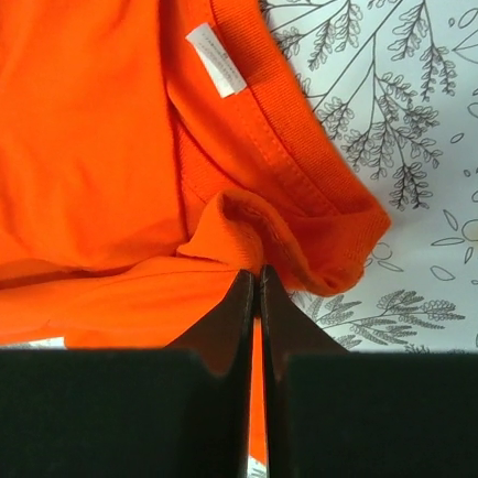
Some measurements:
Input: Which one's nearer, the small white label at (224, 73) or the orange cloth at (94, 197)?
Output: the small white label
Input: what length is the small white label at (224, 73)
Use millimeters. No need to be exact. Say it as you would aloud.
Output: twenty-six millimetres
